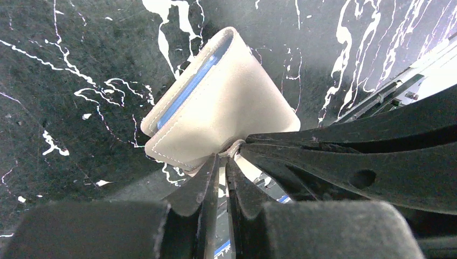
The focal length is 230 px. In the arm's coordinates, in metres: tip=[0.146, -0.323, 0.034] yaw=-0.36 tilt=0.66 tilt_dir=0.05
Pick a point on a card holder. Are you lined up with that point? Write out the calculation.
Card holder: pixel (222, 103)
Where the gripper would land if lowered straight down: (204, 143)
Error right in the image ≈ 0.001 m
Error up in the image ≈ 0.040 m
Image right, in the arm's axes = (cos(yaw), sin(yaw)) = (cos(-0.36), sin(-0.36)) = (0.936, -0.352)
Image up, in the arm's axes = (-sin(yaw), cos(yaw)) = (0.352, 0.936)
Move = error right * image right + error up * image up = 0.001 * (0.936, -0.352) + 0.040 * (0.352, 0.936) = (0.015, 0.037) m
Target = tip + move = (0.146, -0.323) + (0.015, 0.037) = (0.161, -0.286) m
Length of the move = sqrt(0.015^2 + 0.037^2) = 0.040 m
Lined up (within 0.02 m)? 0.040 >= 0.02, so no
